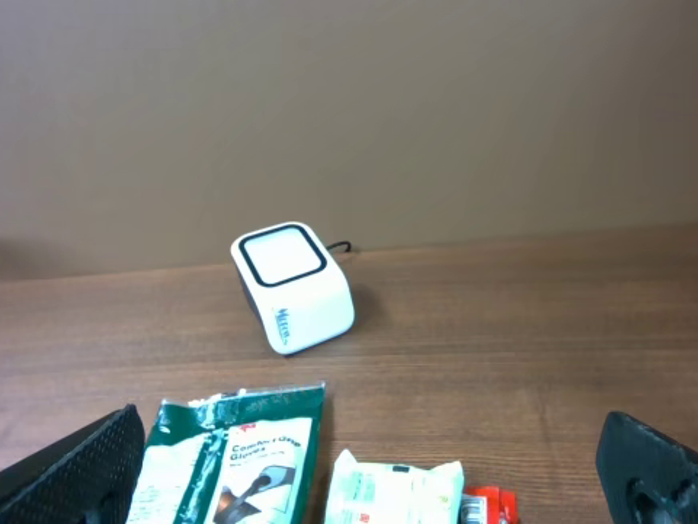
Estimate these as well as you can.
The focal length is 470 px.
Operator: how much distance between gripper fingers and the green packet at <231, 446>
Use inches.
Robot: Estimated at 11 in.
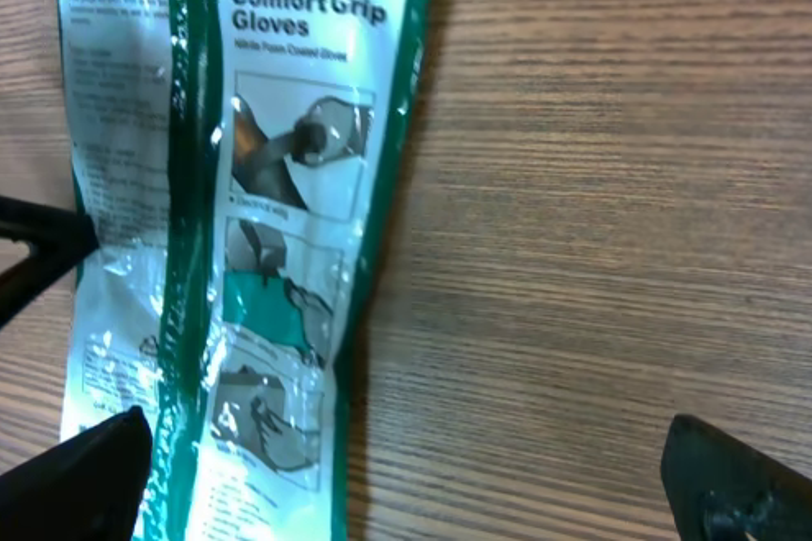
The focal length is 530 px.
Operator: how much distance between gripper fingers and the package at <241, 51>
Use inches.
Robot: Estimated at 5 in.
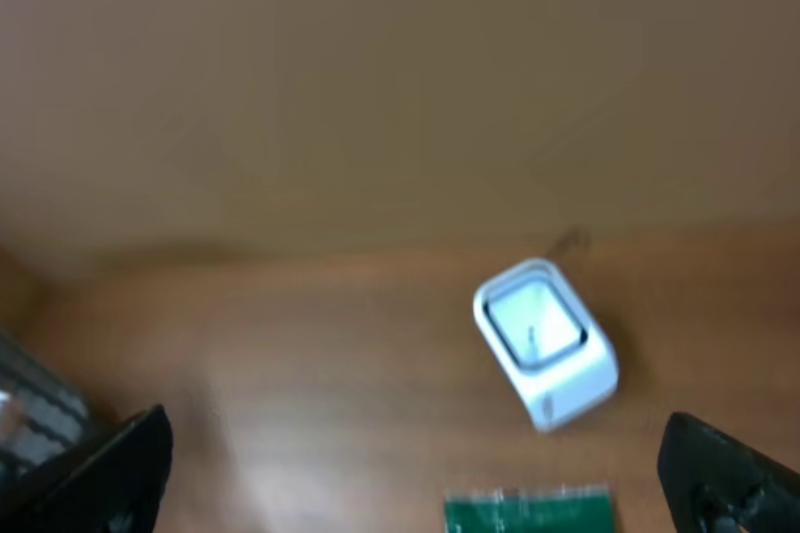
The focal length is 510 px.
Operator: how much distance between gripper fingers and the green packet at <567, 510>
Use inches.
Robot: Estimated at 15 in.
